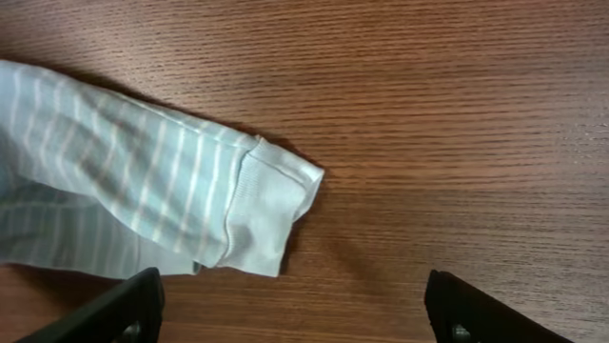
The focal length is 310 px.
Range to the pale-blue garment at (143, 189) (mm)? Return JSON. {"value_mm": 167}
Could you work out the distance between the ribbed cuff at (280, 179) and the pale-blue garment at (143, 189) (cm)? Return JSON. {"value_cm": 7.6}
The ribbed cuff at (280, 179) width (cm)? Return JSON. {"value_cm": 3.3}
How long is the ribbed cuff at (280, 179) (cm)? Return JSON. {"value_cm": 7.1}
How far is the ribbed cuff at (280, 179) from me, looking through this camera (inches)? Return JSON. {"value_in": 6.1}
